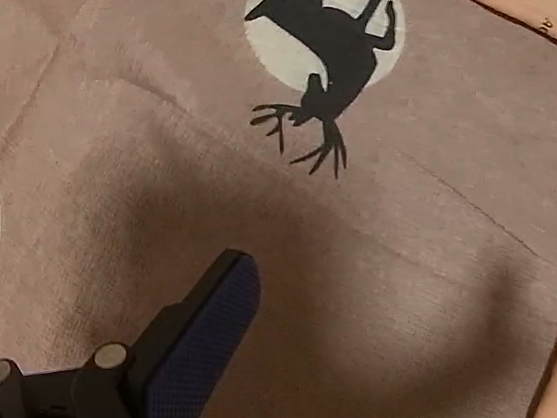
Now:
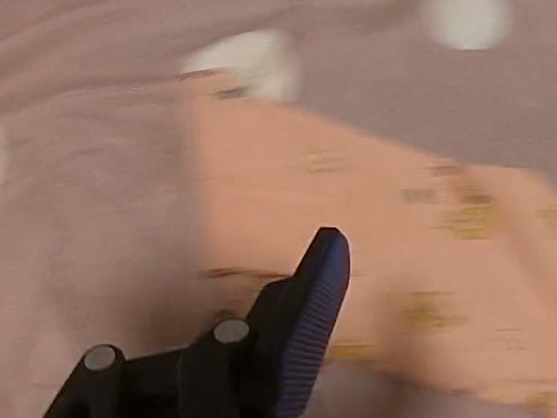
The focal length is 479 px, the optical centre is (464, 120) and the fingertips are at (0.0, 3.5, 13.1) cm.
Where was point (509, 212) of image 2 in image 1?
out of view
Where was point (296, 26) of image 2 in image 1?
out of view
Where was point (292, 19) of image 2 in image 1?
out of view
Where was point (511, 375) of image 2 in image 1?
out of view
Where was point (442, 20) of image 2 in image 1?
out of view
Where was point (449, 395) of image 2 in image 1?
[524, 26]
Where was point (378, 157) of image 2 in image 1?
out of view
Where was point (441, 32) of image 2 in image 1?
out of view
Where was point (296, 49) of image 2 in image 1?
out of view
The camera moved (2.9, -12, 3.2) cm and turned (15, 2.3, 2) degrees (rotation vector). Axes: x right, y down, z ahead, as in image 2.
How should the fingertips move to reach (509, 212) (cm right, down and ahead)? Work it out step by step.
Match in image 1: out of view, so can't triangulate
Estimated depth ≈ 28.8 cm
Right of the camera = (x - centre x) * depth / focal length = (509 - 464) * 28.8 / 479 = 2.7 cm
Down from the camera = (y - centre y) * depth / focal length = (212 - 120) * 28.8 / 479 = 5.5 cm
From the fingertips = (right, down, depth) - fingertips = (2.7, 5.5, 28.8) - (0.0, 3.5, 13.1) = (2.7, 2.0, 15.7) cm
Would closing now pinch that exact spot? no
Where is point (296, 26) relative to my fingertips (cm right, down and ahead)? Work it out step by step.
Match in image 1: out of view, so can't triangulate
Estimated depth ≈ 29.7 cm
Right of the camera ≈ -11.1 cm
Down from the camera ≈ -6.1 cm
From the fingertips = (right, down, depth) - fingertips = (-11.1, -6.1, 29.7) - (0.0, 3.5, 13.1) = (-11.1, -9.6, 16.6) cm
Would closing now pinch that exact spot? no
